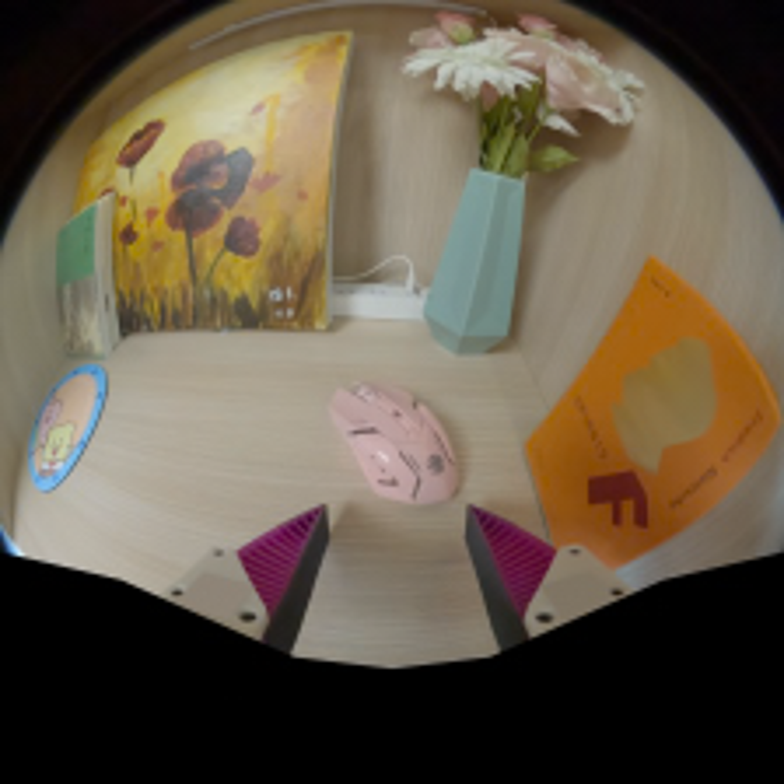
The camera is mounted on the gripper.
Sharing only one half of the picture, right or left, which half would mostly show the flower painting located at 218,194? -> Left
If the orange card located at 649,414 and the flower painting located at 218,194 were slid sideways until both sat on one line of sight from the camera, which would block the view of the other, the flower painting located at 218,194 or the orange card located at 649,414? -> The orange card
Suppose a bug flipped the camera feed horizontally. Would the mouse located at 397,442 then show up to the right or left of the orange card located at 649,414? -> Right
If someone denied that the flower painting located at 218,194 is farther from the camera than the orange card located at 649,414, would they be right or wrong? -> Wrong
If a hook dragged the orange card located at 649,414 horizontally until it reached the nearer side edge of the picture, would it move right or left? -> Right
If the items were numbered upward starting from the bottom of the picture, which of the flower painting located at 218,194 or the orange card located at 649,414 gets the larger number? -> The flower painting
